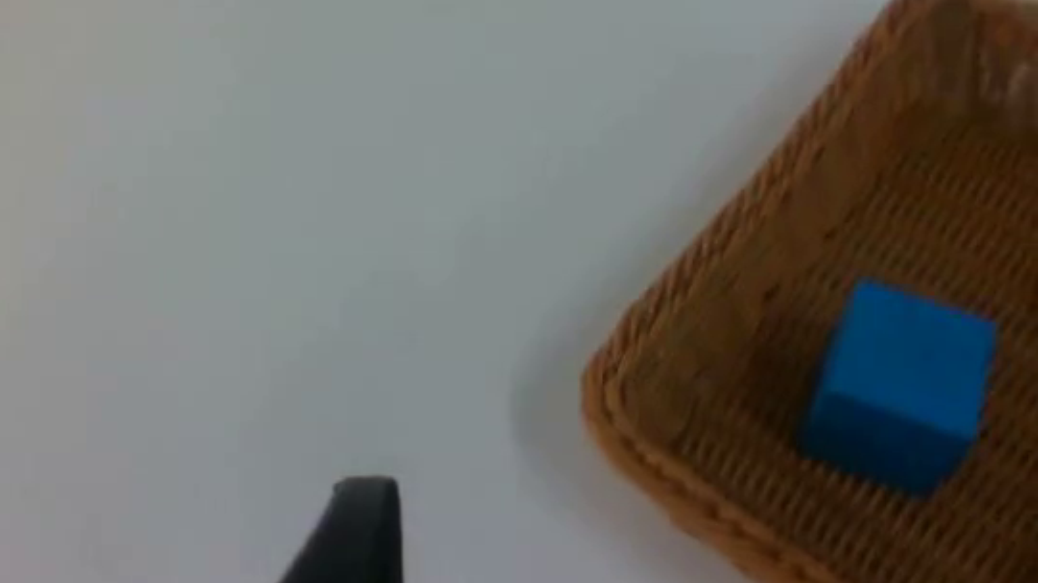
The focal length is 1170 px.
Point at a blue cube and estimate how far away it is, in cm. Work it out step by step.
Pixel: (900, 384)
Edges: (868, 483), (933, 300)
Apparent size = √((933 - 868)² + (483 - 300)²) = 194 px
True size ≈ 7.3 cm
Depth = focal length × true size / apparent size = 1170 × 7.3 / 194 = 44.0 cm
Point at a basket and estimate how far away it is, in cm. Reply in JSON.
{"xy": [655, 321], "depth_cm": 42.7}
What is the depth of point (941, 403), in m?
0.403
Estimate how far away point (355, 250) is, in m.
0.518
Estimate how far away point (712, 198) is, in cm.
53.5
